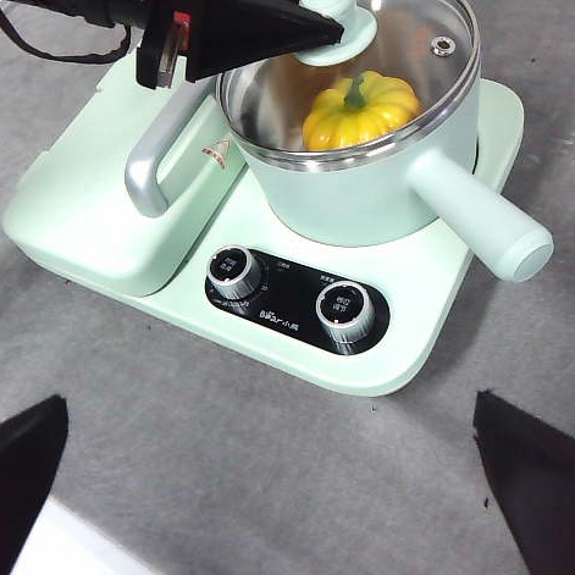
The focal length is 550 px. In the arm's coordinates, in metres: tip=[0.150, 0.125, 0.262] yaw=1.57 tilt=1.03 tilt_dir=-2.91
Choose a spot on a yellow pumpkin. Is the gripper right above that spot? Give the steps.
Yellow pumpkin: pixel (366, 105)
Going straight down, the gripper lands at: (424, 570)
Gap right in the picture ≈ 0.019 m, after correcting for the viewing angle (in raw pixels, the point is left of the landing spot)
Gap up in the picture ≈ 0.252 m
Picture right, in the arm's axes = (cos(yaw), sin(yaw)) = (cos(1.57), sin(1.57)) = (0.001, 1.000)
Picture up, in the arm's axes = (-sin(yaw), cos(yaw)) = (-1.000, 0.001)
Move = gap right × picture right + gap up × picture up = 0.019 × (0.001, 1.000) + 0.252 × (-1.000, 0.001) = (-0.252, 0.019) m
Target = tip + move = (0.150, 0.125) + (-0.252, 0.019) = (-0.102, 0.144) m
Distance to move = √((-0.252)² + 0.019²) = 0.253 m
Lined up (within 0.02 m)? 0.253 ≥ 0.02, so no
